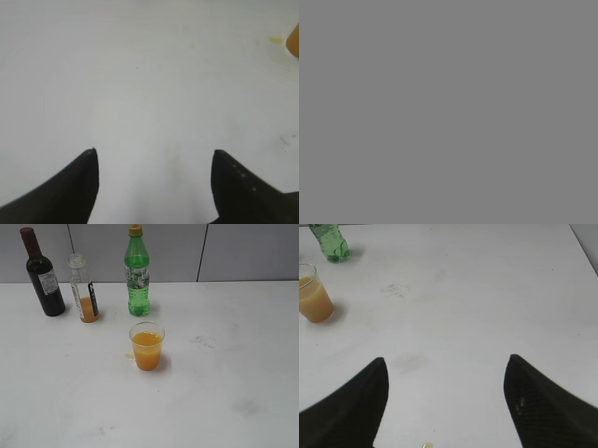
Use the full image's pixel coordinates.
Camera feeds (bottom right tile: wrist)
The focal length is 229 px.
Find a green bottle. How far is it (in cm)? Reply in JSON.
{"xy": [330, 243], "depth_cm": 52.3}
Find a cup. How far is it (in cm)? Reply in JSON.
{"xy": [313, 294], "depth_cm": 39.7}
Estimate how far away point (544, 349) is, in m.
0.383
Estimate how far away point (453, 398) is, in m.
0.337
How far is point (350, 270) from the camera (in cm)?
53.6
